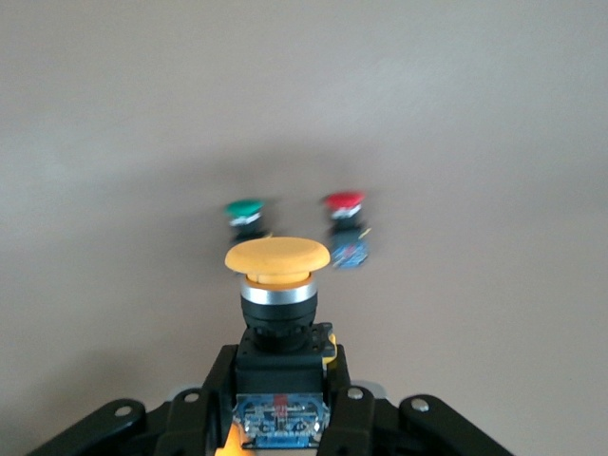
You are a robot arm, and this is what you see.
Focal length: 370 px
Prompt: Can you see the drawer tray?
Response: No

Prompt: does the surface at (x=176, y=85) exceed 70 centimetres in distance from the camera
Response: No

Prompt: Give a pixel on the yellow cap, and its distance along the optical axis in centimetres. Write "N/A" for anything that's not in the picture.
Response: (x=276, y=257), 14.0 centimetres

